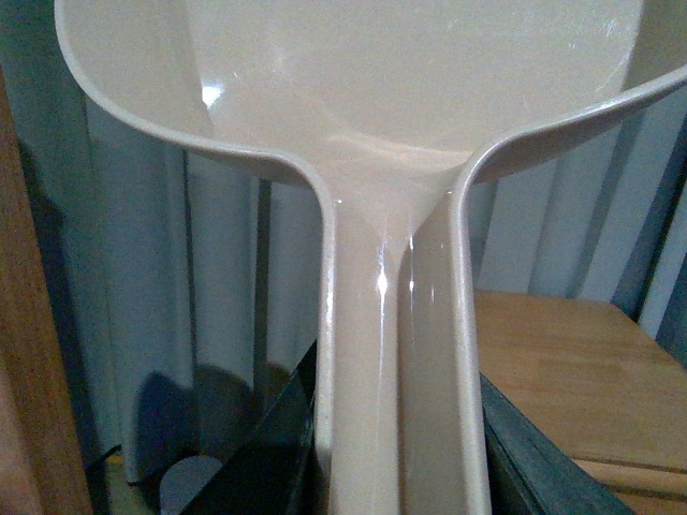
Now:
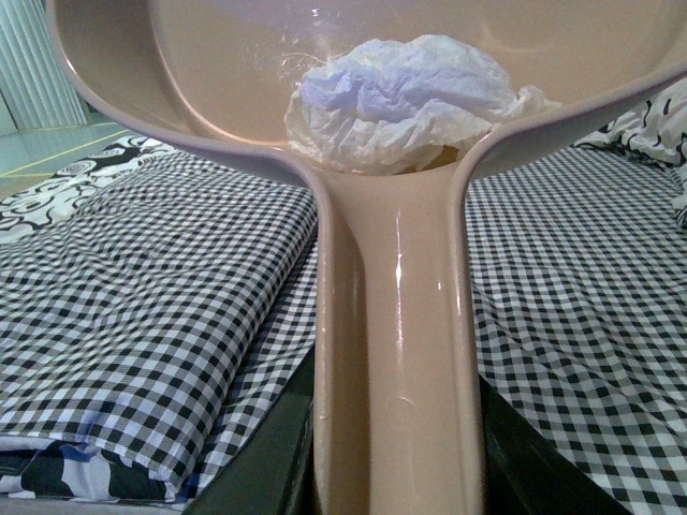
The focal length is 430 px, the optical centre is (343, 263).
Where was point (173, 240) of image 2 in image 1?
out of view
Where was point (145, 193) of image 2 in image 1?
out of view
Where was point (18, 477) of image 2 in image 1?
out of view
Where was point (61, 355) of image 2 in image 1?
out of view
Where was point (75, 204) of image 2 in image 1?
out of view
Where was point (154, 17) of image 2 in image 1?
out of view
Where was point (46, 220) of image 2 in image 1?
out of view
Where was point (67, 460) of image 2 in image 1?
out of view
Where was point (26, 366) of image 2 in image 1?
out of view
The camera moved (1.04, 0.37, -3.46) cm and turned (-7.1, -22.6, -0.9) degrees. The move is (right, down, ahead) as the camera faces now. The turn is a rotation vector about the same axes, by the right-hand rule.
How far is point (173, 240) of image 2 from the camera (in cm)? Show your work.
Same point in image 1: out of view, so can't triangulate
Depth by eye ≈ 66.2 cm
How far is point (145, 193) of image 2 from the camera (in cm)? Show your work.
Same point in image 1: out of view, so can't triangulate
Depth by eye ≈ 85.2 cm
